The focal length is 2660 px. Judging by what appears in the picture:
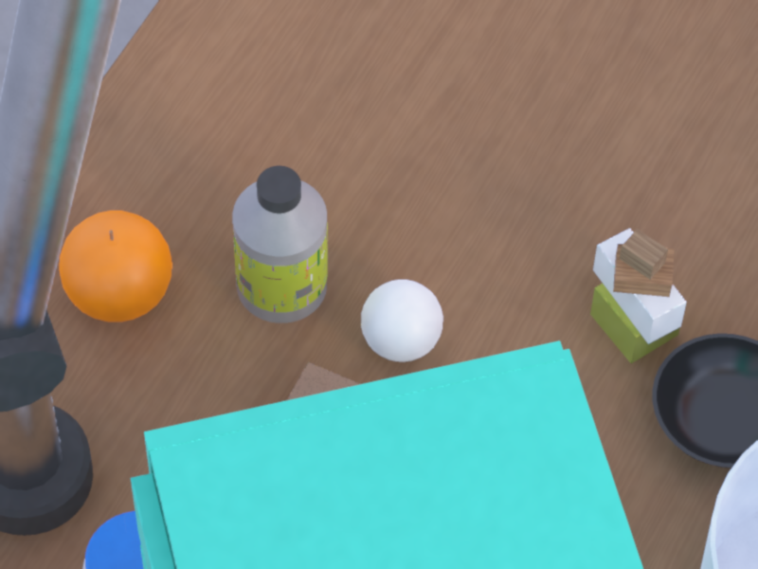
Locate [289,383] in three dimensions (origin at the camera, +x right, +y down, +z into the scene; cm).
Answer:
(-6.2, 6.9, 184.5)

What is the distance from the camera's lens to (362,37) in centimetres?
199.7

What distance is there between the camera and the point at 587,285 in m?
1.889

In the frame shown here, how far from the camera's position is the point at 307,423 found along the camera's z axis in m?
1.363

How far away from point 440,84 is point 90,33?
0.637 m

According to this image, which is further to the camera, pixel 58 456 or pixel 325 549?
pixel 58 456

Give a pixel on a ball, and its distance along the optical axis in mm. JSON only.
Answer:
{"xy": [402, 321], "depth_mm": 1811}

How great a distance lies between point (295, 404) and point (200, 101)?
24.98 inches

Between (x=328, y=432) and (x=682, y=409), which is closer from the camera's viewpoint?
(x=328, y=432)

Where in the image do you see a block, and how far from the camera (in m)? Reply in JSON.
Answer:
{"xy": [643, 254], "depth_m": 1.778}

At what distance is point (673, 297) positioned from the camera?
180.0 cm

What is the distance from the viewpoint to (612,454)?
71.69 inches

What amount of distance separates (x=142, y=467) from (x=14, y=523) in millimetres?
100

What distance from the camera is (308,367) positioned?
71.91 inches

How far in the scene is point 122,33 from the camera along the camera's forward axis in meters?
2.900

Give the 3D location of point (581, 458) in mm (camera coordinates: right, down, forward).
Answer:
(103, 89, 1355)

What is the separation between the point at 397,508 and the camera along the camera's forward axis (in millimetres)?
1339

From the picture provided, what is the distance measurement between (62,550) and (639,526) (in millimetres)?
388

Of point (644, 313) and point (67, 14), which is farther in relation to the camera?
point (644, 313)
